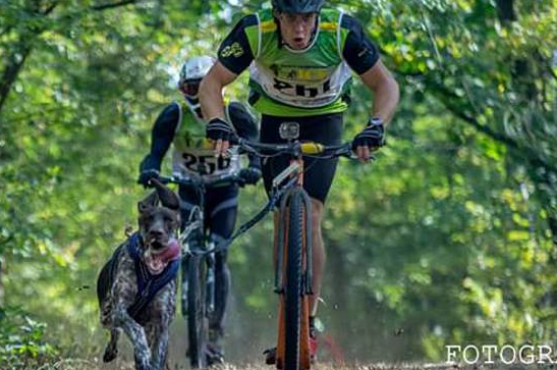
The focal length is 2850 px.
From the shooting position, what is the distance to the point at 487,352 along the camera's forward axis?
68.0ft

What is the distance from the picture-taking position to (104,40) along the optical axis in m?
35.4

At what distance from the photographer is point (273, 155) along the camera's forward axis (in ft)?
53.1

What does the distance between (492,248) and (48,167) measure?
17.8m

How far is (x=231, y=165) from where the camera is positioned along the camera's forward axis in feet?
69.2

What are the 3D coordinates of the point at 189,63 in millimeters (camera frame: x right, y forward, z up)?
(-629, 20273, 861)

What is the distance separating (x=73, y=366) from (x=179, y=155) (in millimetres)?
2076

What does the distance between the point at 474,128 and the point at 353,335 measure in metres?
5.29

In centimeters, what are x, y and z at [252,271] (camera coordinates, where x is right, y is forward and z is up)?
(-72, 7807, -237)

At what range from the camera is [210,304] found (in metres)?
20.9

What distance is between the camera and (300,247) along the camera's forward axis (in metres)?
15.9

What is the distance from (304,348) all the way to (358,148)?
1.50m

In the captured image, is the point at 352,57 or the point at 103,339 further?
the point at 103,339

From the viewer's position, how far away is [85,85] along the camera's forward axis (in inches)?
1426

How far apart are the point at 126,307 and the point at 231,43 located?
6.28ft

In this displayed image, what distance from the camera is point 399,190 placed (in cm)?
6647

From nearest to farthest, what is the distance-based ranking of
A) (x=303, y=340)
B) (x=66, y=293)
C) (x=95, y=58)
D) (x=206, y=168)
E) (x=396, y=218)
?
(x=303, y=340), (x=206, y=168), (x=95, y=58), (x=66, y=293), (x=396, y=218)

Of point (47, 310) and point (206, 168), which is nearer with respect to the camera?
point (206, 168)

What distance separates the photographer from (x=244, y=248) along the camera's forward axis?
242ft

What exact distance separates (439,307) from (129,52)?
119 ft

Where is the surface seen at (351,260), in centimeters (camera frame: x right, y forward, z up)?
(199, 7735, -204)

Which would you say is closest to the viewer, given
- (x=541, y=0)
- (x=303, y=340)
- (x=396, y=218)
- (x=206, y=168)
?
(x=303, y=340)

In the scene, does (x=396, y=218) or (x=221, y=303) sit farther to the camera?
(x=396, y=218)
